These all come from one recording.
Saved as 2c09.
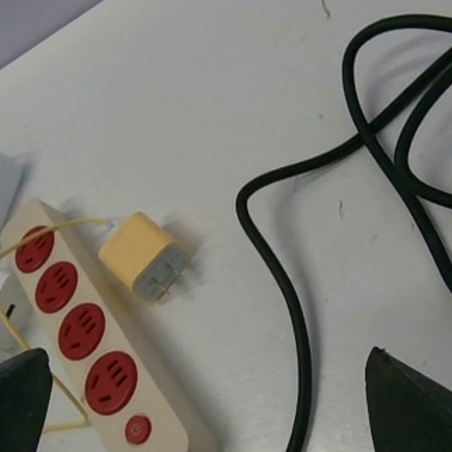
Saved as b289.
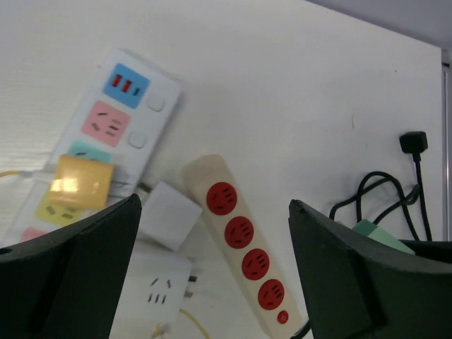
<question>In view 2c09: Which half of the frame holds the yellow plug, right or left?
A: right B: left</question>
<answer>B</answer>
